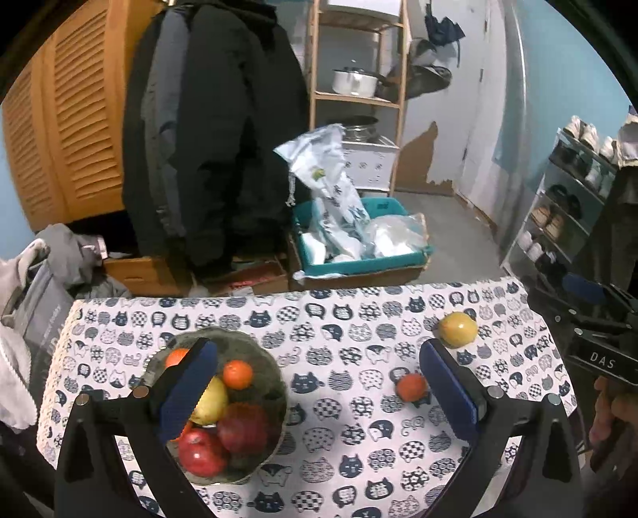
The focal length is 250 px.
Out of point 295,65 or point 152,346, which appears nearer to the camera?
point 152,346

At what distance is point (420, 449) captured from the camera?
0.859 ft

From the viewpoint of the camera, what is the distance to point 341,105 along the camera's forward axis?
0.836 m

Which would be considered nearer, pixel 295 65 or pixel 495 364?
pixel 495 364

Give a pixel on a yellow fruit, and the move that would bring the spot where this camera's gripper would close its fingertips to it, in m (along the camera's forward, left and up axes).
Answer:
[457, 329], offset (0.241, -0.248, -0.072)

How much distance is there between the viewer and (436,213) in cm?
151.3

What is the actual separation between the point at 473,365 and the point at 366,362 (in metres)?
0.217

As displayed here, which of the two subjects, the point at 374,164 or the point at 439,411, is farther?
the point at 374,164

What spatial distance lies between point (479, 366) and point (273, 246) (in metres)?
0.704

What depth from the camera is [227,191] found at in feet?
1.801

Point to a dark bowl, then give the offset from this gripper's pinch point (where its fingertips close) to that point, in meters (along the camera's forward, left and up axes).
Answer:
(259, 359), offset (0.212, 0.086, -0.101)

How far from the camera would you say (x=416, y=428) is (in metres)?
0.290

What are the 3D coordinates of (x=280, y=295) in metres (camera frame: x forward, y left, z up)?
(0.447, 0.069, -0.050)

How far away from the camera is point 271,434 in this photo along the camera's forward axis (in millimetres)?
249

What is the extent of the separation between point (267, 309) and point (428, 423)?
1.107 feet

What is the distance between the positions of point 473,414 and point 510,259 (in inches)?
57.61

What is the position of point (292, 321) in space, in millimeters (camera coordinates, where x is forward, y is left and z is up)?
(408, 41, -90)

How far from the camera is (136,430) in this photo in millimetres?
46

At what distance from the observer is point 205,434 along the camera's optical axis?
234 millimetres
